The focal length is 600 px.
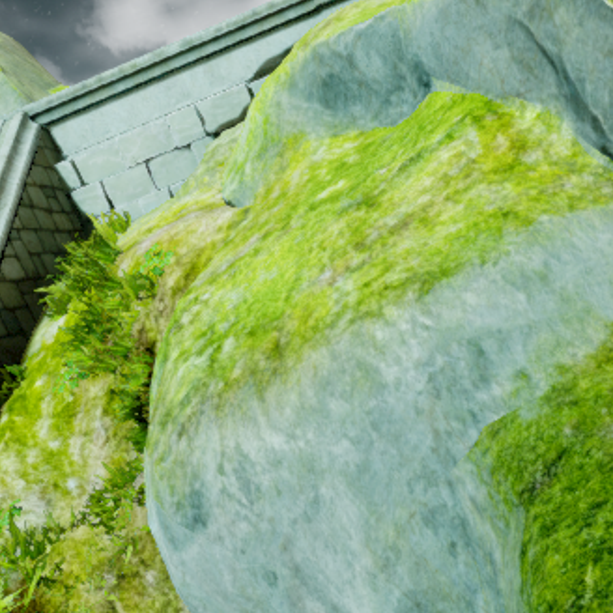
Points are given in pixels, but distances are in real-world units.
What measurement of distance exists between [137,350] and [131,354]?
227 mm

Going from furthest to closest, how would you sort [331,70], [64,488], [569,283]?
[331,70]
[64,488]
[569,283]

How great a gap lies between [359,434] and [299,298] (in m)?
1.01

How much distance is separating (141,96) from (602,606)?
30.2 ft

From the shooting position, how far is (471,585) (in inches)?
113

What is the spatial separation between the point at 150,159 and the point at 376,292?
673 centimetres

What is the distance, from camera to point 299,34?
899 cm

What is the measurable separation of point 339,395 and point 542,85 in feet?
7.77

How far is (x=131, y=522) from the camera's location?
202 inches

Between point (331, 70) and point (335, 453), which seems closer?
point (335, 453)

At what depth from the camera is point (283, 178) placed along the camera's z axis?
19.8 feet

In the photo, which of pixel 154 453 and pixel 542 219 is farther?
pixel 154 453

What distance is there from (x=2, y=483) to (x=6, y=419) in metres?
0.77

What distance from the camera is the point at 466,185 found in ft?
11.6

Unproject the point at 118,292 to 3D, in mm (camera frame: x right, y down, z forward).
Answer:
(-1646, -94, 5809)

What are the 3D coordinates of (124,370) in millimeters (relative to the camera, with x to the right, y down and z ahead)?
(-1649, 631, 5895)

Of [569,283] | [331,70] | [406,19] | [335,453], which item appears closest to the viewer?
[569,283]

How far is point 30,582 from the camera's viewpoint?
479 centimetres

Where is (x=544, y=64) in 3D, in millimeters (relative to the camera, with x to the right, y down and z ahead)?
(1480, -1480, 3659)

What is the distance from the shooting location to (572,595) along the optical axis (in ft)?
6.16

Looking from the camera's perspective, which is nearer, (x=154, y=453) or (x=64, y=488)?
(x=154, y=453)

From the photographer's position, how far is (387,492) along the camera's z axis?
117 inches

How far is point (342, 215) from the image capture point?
428 centimetres
